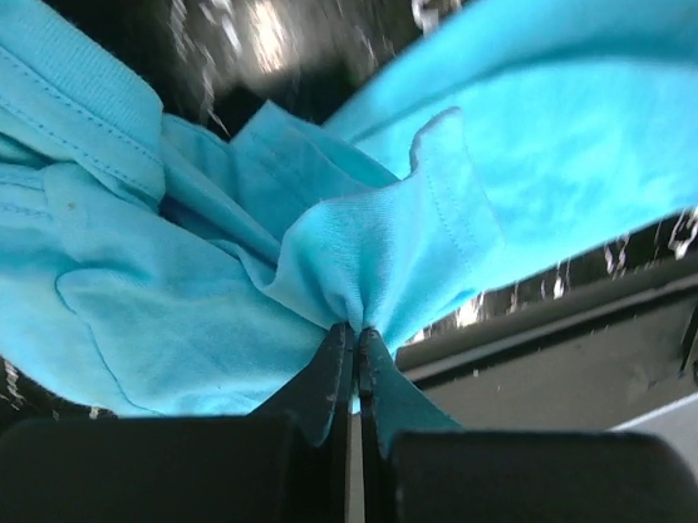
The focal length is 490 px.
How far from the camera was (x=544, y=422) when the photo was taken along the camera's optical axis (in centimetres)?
37.5

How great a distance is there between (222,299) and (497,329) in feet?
0.74

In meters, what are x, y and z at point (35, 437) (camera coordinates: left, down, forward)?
(0.021, 0.012, 0.033)

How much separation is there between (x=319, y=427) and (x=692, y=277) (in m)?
0.40

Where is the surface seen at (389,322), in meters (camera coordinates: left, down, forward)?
(-0.012, 0.018, 0.140)

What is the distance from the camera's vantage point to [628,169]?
252 millimetres

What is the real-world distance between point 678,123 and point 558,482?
27.2 cm

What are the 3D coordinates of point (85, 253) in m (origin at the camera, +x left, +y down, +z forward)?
(0.076, -0.002, 0.143)

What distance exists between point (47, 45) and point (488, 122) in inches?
6.99

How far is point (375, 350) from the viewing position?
0.12 m

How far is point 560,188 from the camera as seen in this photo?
25.3 cm

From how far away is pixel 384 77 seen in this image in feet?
0.71

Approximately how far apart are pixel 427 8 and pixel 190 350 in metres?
0.17

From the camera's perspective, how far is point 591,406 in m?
0.39

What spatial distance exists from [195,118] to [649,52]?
22.1cm

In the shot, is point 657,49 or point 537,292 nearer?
point 657,49

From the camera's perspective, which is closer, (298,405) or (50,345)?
(298,405)

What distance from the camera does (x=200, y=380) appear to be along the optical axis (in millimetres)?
146

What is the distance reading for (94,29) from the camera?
0.588ft

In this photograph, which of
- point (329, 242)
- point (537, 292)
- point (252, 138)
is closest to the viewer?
point (329, 242)

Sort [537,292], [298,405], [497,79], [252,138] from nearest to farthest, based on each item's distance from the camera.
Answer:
[298,405], [252,138], [497,79], [537,292]

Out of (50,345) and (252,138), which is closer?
(50,345)

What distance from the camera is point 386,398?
0.285 feet
